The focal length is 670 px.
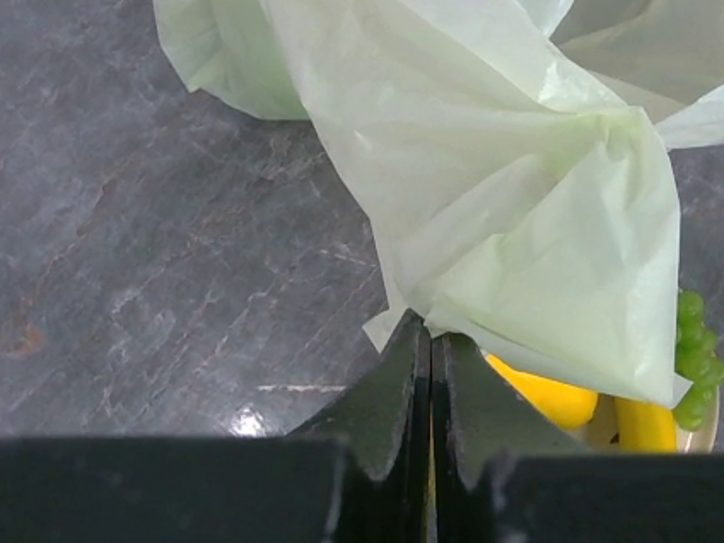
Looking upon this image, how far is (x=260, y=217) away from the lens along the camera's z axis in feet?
1.41

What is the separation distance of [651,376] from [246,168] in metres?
0.35

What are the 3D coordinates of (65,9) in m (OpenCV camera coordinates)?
(-0.183, -0.163, 0.427)

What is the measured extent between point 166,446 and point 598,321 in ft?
0.30

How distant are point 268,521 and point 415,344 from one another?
0.09 meters

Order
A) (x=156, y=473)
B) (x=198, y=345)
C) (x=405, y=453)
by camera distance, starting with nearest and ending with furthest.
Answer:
1. (x=156, y=473)
2. (x=405, y=453)
3. (x=198, y=345)

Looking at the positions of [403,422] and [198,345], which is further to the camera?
[198,345]

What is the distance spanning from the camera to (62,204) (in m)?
0.42

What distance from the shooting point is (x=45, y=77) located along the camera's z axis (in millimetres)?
425

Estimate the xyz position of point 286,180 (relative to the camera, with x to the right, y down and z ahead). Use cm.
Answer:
(-4.7, -5.8, 43.0)

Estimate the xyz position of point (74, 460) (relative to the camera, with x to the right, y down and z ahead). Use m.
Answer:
(-0.014, 0.009, 0.036)

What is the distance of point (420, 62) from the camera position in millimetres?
153

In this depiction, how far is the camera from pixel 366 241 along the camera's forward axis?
43.2 cm

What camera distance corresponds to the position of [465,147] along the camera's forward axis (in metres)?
0.15

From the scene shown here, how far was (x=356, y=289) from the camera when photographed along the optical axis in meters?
0.43

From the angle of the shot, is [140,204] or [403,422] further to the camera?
[140,204]

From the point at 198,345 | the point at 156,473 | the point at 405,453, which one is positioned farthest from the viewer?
the point at 198,345

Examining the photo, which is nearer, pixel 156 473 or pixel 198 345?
pixel 156 473

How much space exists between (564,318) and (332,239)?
321mm

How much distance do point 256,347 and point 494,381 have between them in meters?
0.34

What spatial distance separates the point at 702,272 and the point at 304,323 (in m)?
0.27

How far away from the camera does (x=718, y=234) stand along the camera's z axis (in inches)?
17.50

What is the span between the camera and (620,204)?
0.384ft
